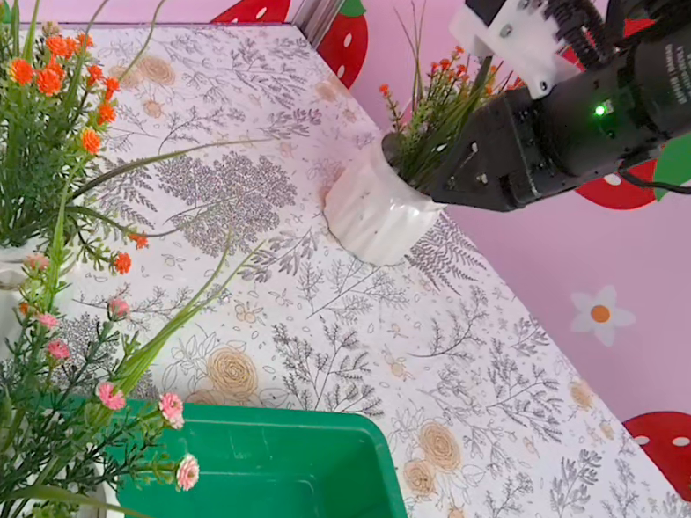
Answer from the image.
**Question:** How far is the point at (498, 120) from me, looking through this camera? Answer in a sentence.
**Answer:** Measured from the camera, the point at (498, 120) is 38.3 centimetres away.

**Question:** Is it more than 100 centimetres from the camera to the point at (184, 44)? Reply YES or NO.
**Answer:** NO

**Question:** The point at (516, 272) or the point at (580, 401), farther from camera? Answer in a sentence.
**Answer:** Between the point at (516, 272) and the point at (580, 401), the greater distance from the camera belongs to the point at (516, 272).

**Question:** How much distance lies between the point at (516, 272) and the point at (184, 44), point to point? Answer in a sentence.
**Answer:** The distance of the point at (516, 272) from the point at (184, 44) is about 44.0 centimetres.

